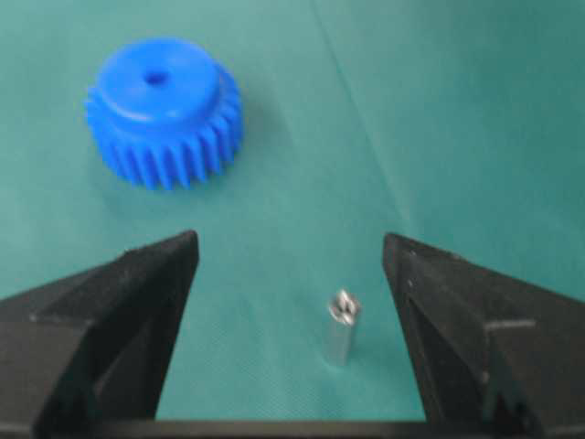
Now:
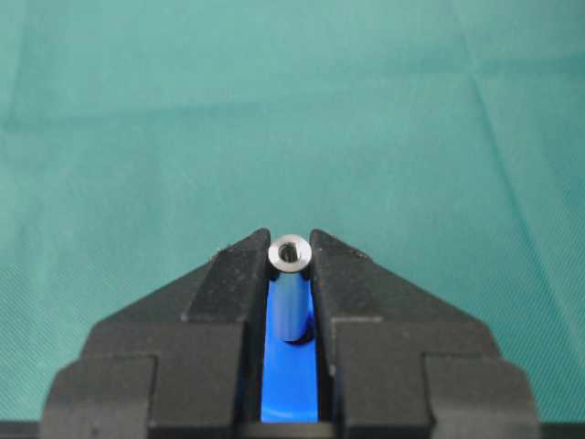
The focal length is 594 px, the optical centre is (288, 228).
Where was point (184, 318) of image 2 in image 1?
on the gripper
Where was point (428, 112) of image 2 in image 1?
out of view
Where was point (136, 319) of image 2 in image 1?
on the gripper
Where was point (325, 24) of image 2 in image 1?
out of view
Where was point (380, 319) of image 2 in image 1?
on the gripper
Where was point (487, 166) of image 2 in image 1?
[307, 17]
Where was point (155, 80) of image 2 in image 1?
out of view
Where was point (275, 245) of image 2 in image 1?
moved
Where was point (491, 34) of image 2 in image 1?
out of view
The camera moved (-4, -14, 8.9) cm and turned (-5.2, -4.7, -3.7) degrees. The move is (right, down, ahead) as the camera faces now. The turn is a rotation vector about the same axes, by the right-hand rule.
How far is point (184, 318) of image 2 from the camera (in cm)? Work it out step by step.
Match in image 1: it moves with the camera, so can't triangulate
Depth ≈ 9.7 cm
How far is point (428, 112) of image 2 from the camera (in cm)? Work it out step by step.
Match in image 1: out of view, so can't triangulate
Depth ≈ 29.6 cm
